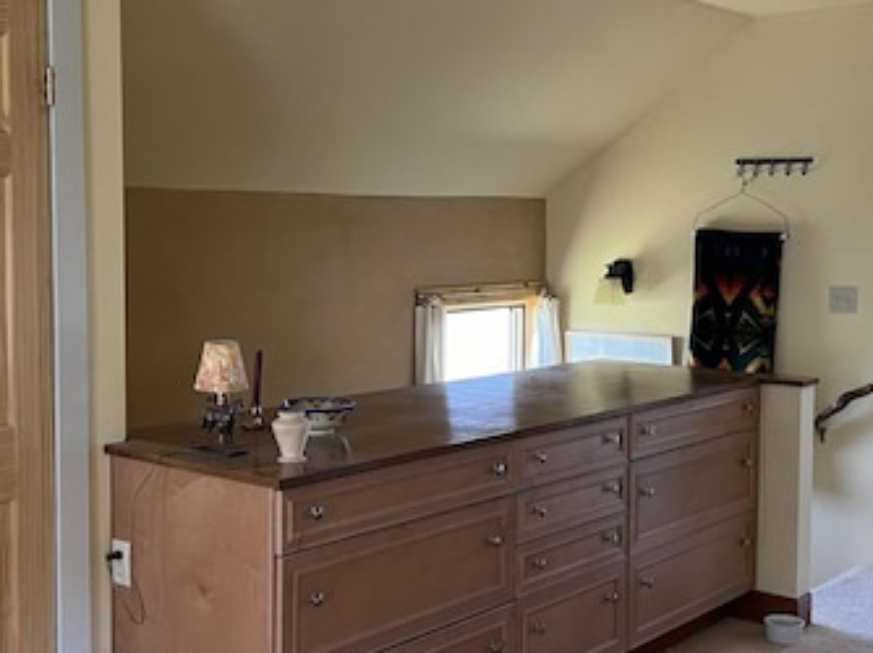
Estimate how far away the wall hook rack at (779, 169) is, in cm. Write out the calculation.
Opposite edges: (734, 170), (813, 166)
Real span ≈ 32.3 cm
Span in the image = √((813 − 734)² + (170 − 166)²) = 79 px
Focal length ≈ 1260 px
Distance = focal length × real span ÷ span in the image = 1260 × 32.3 ÷ 79 = 515.2 cm
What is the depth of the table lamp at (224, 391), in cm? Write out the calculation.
Opposite edges: (232, 339), (210, 430)
Real span ≈ 22.0 cm
Span in the image = √((232 − 210)² + (430 − 339)²) = 94 px
Distance = focal length × real span ÷ span in the image = 1260 × 22.0 ÷ 94 = 294.9 cm
